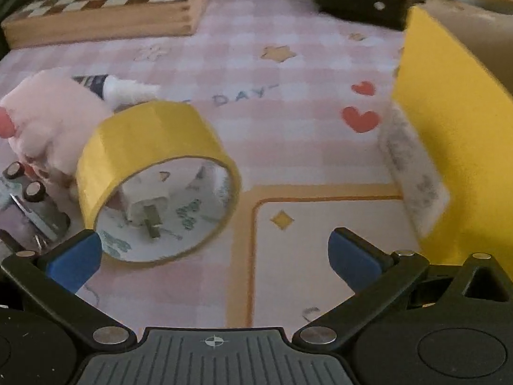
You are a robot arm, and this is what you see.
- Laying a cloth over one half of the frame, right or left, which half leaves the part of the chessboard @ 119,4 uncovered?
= right
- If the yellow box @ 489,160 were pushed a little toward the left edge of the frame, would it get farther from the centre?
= no
